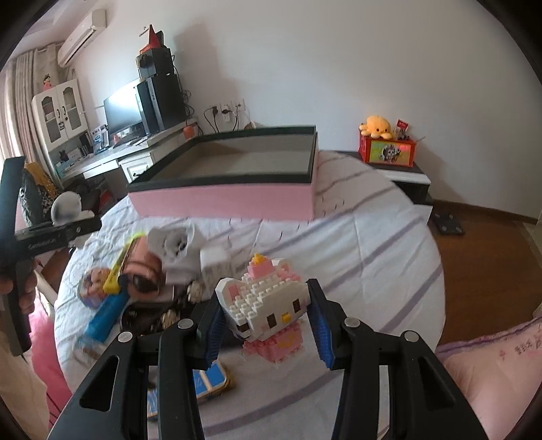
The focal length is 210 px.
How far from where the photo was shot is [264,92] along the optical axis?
1.102 m

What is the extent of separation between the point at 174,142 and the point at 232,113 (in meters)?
0.430

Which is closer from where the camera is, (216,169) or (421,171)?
(216,169)

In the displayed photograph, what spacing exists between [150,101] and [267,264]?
4.382 feet

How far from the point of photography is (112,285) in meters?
0.166

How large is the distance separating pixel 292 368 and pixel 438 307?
13.2 cm

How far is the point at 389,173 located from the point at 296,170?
886mm

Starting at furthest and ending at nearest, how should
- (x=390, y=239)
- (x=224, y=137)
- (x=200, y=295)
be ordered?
(x=224, y=137)
(x=390, y=239)
(x=200, y=295)

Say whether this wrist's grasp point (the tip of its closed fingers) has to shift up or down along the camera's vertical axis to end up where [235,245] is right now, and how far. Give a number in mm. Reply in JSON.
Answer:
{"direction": "up", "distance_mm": 22}

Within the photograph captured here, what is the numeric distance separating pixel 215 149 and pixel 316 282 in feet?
1.394

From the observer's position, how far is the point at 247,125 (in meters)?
1.228

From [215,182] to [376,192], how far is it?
213 millimetres

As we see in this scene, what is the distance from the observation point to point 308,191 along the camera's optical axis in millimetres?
211

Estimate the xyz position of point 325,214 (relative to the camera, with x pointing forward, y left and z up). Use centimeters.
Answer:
(23.8, -6.8, 2.1)

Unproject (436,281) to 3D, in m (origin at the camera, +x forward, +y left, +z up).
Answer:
(0.143, -0.158, -0.046)

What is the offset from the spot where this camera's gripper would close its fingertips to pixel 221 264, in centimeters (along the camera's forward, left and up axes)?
(1.0, 3.2, 1.5)

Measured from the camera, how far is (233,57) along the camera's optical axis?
961 millimetres

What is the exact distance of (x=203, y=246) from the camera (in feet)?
0.592

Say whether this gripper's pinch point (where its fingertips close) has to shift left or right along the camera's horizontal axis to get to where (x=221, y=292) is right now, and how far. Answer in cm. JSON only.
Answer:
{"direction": "left", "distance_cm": 2.1}

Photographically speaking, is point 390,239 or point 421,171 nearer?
point 390,239

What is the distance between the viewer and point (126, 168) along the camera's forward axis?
1018 millimetres

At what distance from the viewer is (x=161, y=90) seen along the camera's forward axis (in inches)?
36.46

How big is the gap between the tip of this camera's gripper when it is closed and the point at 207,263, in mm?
45

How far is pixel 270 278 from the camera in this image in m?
0.099

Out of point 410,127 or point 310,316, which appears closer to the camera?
point 310,316

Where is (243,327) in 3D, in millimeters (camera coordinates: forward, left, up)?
(84, 10, -41)

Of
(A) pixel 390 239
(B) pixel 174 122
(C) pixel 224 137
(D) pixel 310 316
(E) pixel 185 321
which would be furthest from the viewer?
(B) pixel 174 122
